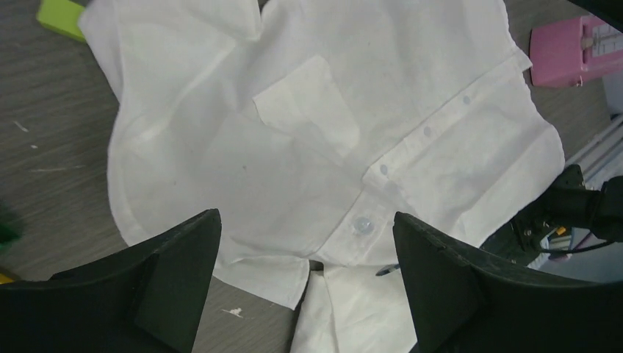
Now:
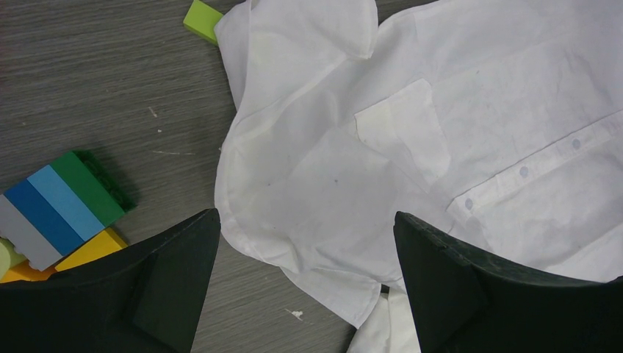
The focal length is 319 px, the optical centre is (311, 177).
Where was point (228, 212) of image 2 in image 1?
[131, 220]
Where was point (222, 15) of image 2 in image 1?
[83, 7]
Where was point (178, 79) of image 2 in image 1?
[46, 85]
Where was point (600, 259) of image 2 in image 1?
[502, 198]
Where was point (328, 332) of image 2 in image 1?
[272, 322]
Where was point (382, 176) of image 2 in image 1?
[289, 154]
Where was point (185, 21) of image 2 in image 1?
[40, 19]
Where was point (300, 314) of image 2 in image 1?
[238, 311]
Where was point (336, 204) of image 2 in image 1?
[247, 190]
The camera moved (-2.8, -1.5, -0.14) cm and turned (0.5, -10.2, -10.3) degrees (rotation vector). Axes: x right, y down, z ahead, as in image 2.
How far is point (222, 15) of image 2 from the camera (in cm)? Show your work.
Same point in image 1: (83, 7)
Lens distortion: small
Without the rotation = (83, 7) rotated by (-0.5, 10.2, 10.3) degrees = (190, -4)
Disparity in x = 190 - 222 = -32 px
Pixels from centre = 190 - 311 = -121 px
Depth = (focal length * move right - pixels from centre * move ahead) / disparity = (319 * (-2.8) - (-121) * (-0.14)) / (-32) = (-893.2 - 16.94) / (-32) = -910.14 / (-32) = 28.4 cm
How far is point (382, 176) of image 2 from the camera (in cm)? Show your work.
Same point in image 1: (289, 154)
Lens distortion: small
Without the rotation = (289, 154) rotated by (-0.5, 10.2, 10.3) degrees = (350, 158)
Disparity in x = 350 - 382 = -32 px
Pixels from centre = 350 - 311 = 39 px
Depth = (focal length * move right - pixels from centre * move ahead) / disparity = (319 * (-2.8) - 39 * (-0.14)) / (-32) = (-893.2 - (-5.46)) / (-32) = -887.74 / (-32) = 27.7 cm
